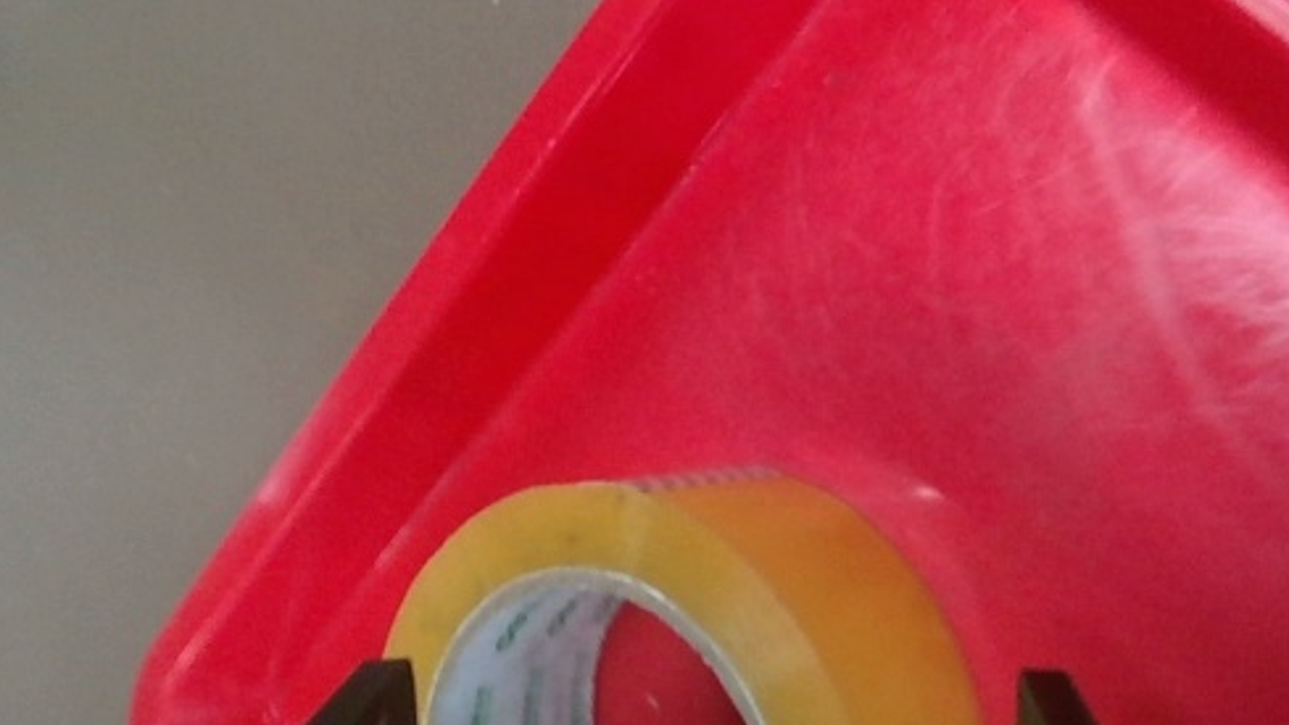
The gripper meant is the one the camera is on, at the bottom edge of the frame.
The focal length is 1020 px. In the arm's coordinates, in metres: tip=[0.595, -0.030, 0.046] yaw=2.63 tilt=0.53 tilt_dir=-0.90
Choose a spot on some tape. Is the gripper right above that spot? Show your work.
Tape: at (834, 657)
Where the gripper would land: (735, 686)
Gap right in the picture ≈ 0.013 m
Gap up in the picture ≈ 0.004 m
Picture right, in the arm's axes = (cos(yaw), sin(yaw)) = (cos(2.63), sin(2.63)) = (-0.872, 0.490)
Picture up, in the arm's axes = (-sin(yaw), cos(yaw)) = (-0.490, -0.872)
Move = gap right × picture right + gap up × picture up = 0.013 × (-0.872, 0.490) + 0.004 × (-0.490, -0.872) = (-0.013, 0.003) m
New position = tip + move = (0.595, -0.030) + (-0.013, 0.003) = (0.582, -0.027) m
Distance to move = √((-0.013)² + 0.003²) = 0.013 m
Lined up (within 0.02 m)? 0.013 < 0.02, so yes
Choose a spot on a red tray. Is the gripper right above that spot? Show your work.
Red tray: at (981, 177)
Where the gripper would land: (735, 686)
Gap right in the picture ≈ 0.029 m
Gap up in the picture ≈ 0.090 m
Picture right, in the arm's axes = (cos(yaw), sin(yaw)) = (cos(2.63), sin(2.63)) = (-0.872, 0.490)
Picture up, in the arm's axes = (-sin(yaw), cos(yaw)) = (-0.490, -0.872)
Move = gap right × picture right + gap up × picture up = 0.029 × (-0.872, 0.490) + 0.090 × (-0.490, -0.872) = (-0.069, -0.064) m
New position = tip + move = (0.595, -0.030) + (-0.069, -0.064) = (0.526, -0.094) m
Distance to move = √((-0.069)² + (-0.064)²) = 0.094 m
Lined up (within 0.02 m)? 0.094 ≥ 0.02, so no
